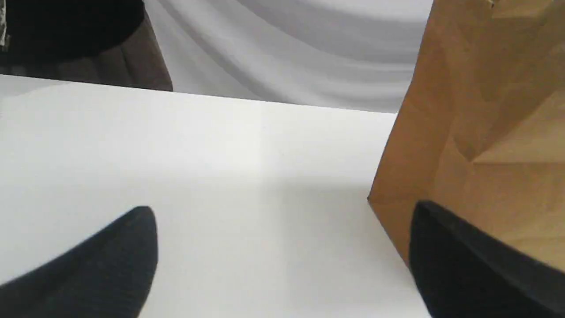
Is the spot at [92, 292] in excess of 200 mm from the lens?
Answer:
no
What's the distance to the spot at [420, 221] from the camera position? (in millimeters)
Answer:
~112 mm
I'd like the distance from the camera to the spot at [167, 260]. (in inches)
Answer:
~13.7 in
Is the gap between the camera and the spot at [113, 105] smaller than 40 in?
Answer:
yes
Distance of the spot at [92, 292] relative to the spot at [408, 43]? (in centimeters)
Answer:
~119.4 cm
